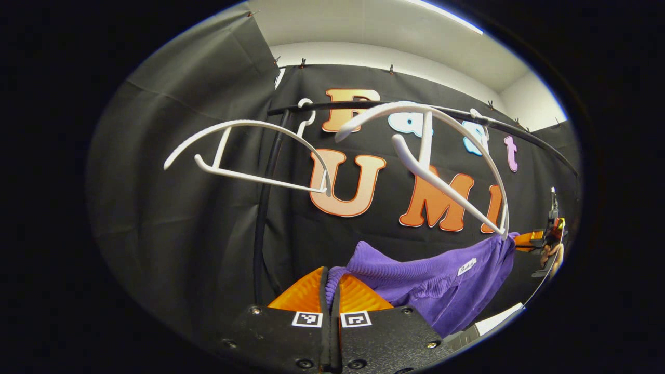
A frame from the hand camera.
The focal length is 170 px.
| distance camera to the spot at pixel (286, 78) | 0.824m |
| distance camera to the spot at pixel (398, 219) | 0.649m |
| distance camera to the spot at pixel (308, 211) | 0.727m |
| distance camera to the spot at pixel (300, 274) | 0.754m |
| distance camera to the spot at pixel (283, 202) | 0.758m |
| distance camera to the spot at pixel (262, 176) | 0.737m |
